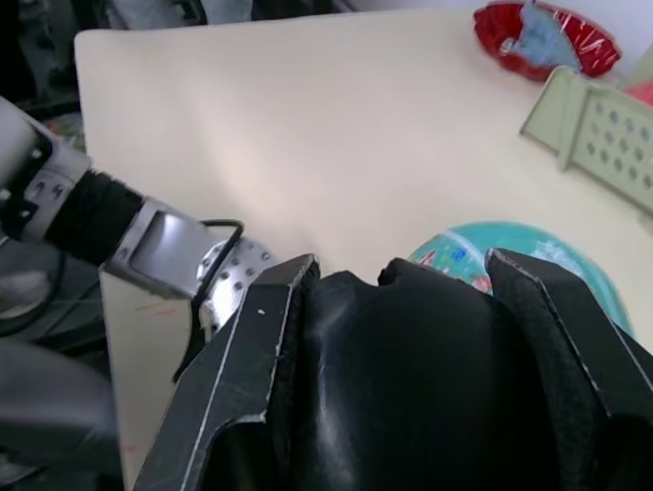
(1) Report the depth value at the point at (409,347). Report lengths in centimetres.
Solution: 7.4 cm.
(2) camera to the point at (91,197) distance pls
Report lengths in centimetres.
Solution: 32.7 cm.
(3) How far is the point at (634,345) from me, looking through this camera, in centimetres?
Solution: 6.3 cm.
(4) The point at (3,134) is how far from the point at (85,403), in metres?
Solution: 0.336 m.
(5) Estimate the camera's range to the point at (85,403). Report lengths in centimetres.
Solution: 53.6 cm.
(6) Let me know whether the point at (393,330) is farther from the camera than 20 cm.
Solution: No.
